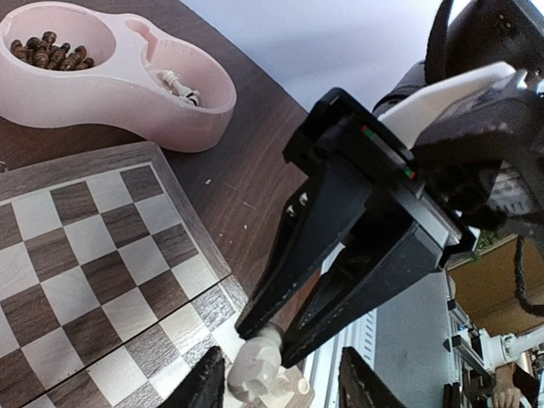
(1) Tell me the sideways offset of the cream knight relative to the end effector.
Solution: It comes to 0.9 cm to the left.
